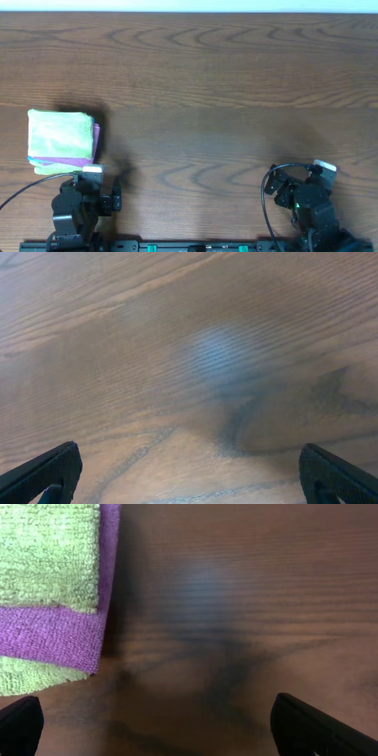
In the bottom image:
The approach depth from the fingertips to the folded magenta cloth at pixel 4,629 is about 0.038m.
To line up with the folded magenta cloth at pixel 4,629, the gripper must shift left.
Viewed through the wrist-mounted camera, the folded magenta cloth at pixel 4,629 is displaced vertically from the gripper's boresight by 0.013m up.
